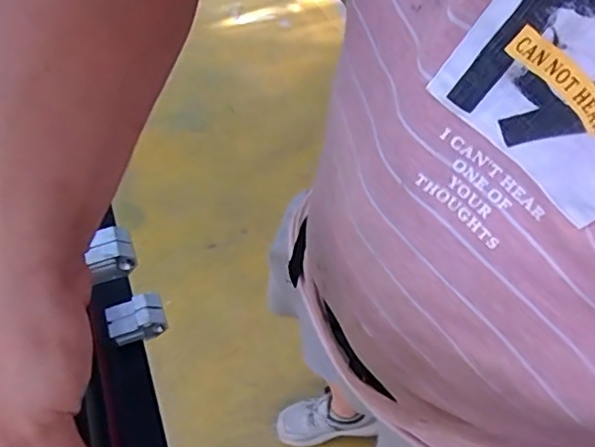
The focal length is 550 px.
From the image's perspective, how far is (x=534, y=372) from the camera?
0.29 m

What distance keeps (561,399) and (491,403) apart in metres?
0.05

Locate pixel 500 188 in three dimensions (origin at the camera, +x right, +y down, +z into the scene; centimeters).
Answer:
(9.6, -1.6, 26.1)

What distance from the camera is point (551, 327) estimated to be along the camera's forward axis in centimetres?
27.7

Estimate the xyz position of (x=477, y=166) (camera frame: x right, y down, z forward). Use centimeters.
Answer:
(8.6, -2.7, 26.1)

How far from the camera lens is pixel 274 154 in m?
1.82

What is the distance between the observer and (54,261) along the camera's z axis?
8.80 inches

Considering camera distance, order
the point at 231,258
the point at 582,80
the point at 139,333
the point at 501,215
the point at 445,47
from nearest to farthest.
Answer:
the point at 582,80, the point at 445,47, the point at 501,215, the point at 139,333, the point at 231,258

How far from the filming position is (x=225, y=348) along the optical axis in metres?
1.43

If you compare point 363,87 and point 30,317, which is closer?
point 30,317

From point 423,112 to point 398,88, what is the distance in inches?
0.83

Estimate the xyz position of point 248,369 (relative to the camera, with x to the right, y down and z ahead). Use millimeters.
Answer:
(-123, 368, 1394)

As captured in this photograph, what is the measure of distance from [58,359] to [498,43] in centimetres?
21.4

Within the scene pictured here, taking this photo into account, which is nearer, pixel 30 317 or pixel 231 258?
pixel 30 317

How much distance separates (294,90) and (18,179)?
2.12 meters

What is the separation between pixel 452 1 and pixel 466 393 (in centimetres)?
22.7

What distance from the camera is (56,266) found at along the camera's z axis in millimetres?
225

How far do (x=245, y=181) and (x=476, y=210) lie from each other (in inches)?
58.74

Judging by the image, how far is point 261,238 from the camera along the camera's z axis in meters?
1.67

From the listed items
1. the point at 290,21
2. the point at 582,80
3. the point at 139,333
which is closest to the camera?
the point at 582,80

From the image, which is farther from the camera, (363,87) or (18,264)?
(363,87)

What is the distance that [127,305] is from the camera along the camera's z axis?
0.42m

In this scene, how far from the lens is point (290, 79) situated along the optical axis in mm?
2273
